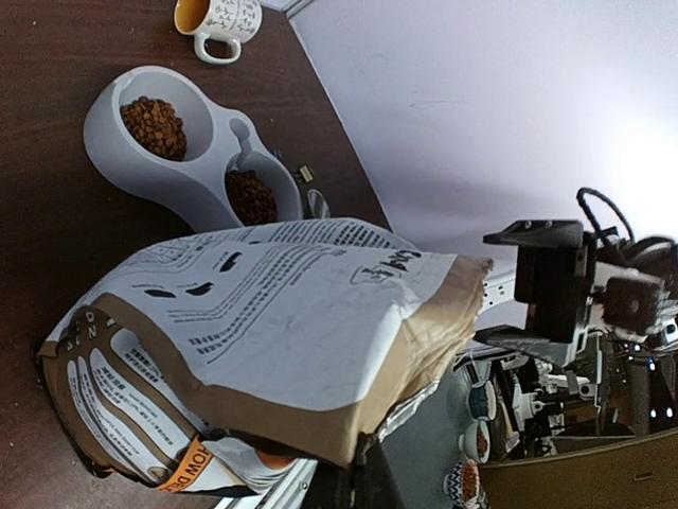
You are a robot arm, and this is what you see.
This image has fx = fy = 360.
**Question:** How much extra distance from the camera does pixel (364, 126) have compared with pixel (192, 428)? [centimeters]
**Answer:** 65.5 centimeters.

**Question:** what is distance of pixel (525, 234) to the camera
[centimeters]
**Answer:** 22.2 centimeters.

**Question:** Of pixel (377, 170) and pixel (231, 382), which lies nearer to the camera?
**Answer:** Pixel (231, 382).

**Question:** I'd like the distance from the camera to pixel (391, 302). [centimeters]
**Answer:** 13.1 centimeters.

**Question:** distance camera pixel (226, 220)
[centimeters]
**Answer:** 36.9 centimeters.

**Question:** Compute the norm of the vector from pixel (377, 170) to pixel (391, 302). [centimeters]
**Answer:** 73.8 centimeters.

